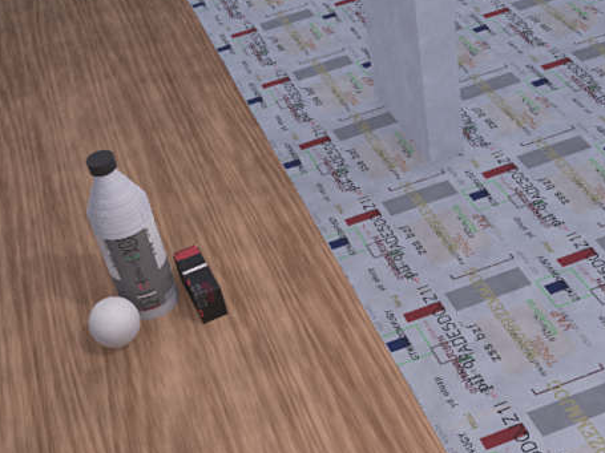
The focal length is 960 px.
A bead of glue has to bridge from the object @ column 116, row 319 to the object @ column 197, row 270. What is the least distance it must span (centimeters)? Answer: 6.2 centimeters
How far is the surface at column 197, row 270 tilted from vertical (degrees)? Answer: 90 deg
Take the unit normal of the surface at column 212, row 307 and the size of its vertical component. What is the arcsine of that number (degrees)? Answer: 0 deg
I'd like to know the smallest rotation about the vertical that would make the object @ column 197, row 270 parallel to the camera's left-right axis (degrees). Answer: 67 deg
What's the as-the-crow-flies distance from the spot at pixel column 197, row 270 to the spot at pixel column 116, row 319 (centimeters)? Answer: 10.9 centimeters
